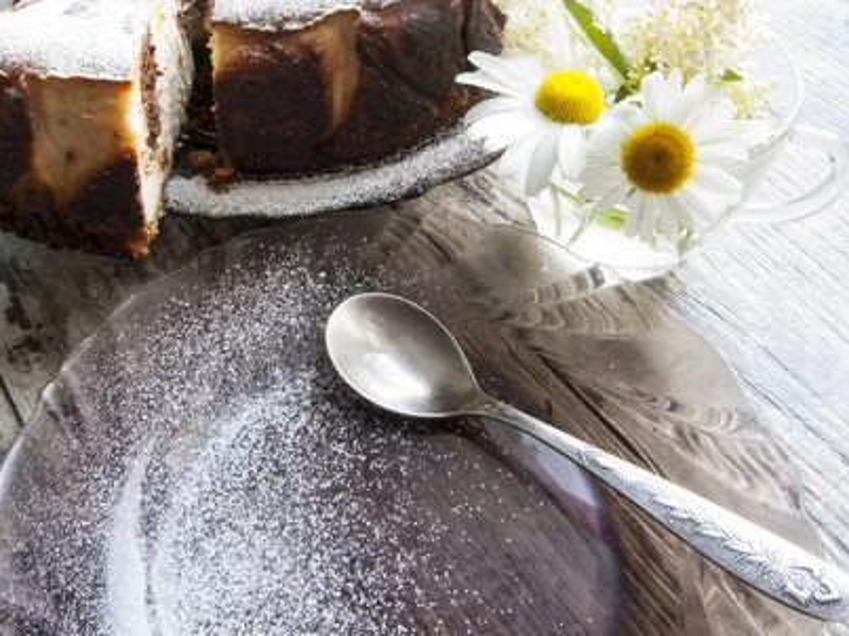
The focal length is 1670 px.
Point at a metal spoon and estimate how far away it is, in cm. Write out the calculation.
Pixel: (451, 390)
Endpoints: (329, 319), (847, 605)
Span in pixels = √((847 - 329)² + (605 - 319)²) = 592 px
Real span ≈ 14.0 cm
Depth = focal length × real span / span in pixels = 1670 × 14.0 / 592 = 39.5 cm
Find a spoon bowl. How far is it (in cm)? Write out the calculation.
Pixel: (399, 356)
Endpoints: (331, 314), (472, 405)
Span in pixels = √((472 - 331)² + (405 - 314)²) = 168 px
Real span ≈ 4.0 cm
Depth = focal length × real span / span in pixels = 1670 × 4.0 / 168 = 39.8 cm
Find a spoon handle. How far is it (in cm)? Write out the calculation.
Pixel: (704, 523)
Endpoints: (477, 405), (847, 607)
Span in pixels = √((847 - 477)² + (607 - 405)²) = 422 px
Real span ≈ 9.0 cm
Depth = focal length × real span / span in pixels = 1670 × 9.0 / 422 = 35.6 cm
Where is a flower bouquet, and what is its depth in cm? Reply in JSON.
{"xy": [630, 106], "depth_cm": 38.4}
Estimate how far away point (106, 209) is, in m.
0.44
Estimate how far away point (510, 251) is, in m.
0.42
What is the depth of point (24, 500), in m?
0.37
